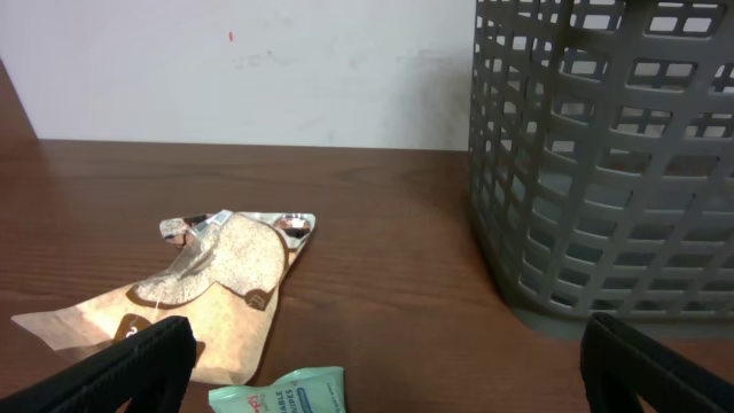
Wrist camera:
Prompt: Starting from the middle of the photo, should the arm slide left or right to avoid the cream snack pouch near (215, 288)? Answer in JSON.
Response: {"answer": "right"}

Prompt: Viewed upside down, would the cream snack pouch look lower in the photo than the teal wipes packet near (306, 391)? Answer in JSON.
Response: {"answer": "yes"}

